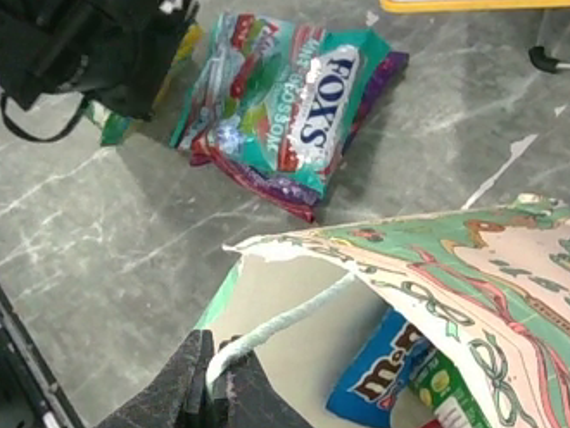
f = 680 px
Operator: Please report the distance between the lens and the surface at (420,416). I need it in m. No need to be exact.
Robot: 0.43 m
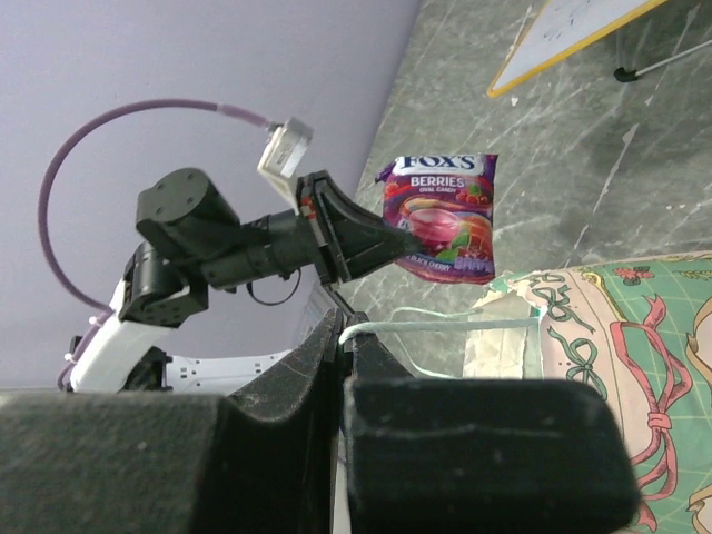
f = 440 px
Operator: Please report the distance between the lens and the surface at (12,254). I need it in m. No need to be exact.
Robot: 0.70 m
